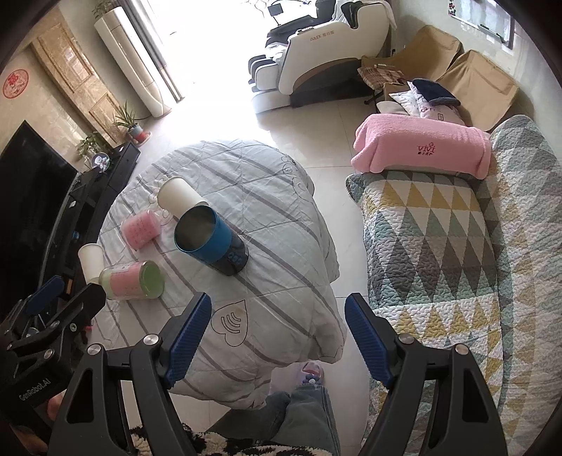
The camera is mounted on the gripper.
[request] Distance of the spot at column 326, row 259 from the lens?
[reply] Roughly 49.0 centimeters from the viewpoint.
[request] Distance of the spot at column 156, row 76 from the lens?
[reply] Roughly 167.8 centimeters from the viewpoint.
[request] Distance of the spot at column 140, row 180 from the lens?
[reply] Roughly 49.1 centimeters from the viewpoint.
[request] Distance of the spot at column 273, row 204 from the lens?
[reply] Roughly 37.0 centimeters from the viewpoint.
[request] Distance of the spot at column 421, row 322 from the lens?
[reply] Roughly 51.7 centimeters from the viewpoint.
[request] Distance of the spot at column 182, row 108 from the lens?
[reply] Roughly 205.2 centimeters from the viewpoint.
